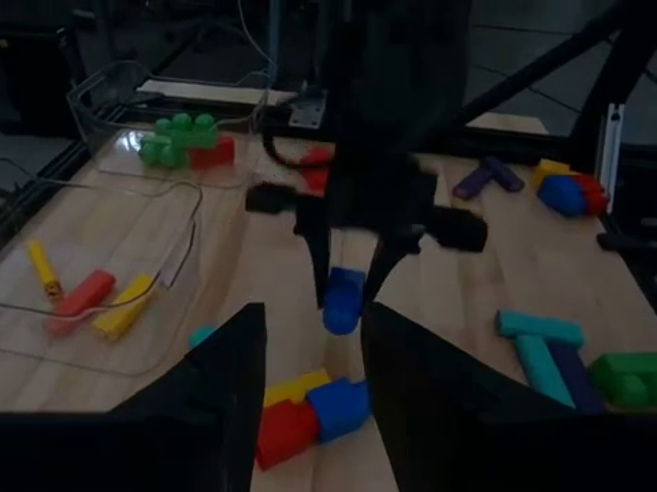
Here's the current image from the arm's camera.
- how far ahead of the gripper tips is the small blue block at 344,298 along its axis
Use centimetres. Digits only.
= 23.6
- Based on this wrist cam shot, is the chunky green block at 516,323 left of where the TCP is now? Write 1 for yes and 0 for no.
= 0
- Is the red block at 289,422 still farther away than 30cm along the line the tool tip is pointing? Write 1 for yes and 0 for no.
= 0
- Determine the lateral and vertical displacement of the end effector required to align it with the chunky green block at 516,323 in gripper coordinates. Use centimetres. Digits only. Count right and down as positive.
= 22.1, 15.8
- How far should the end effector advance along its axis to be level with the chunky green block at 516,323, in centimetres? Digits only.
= 28.4
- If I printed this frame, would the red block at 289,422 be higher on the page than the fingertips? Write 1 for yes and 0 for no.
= 0
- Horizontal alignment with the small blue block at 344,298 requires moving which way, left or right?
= right
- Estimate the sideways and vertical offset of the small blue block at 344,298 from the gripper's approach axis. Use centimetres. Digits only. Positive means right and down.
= 4.4, 10.8
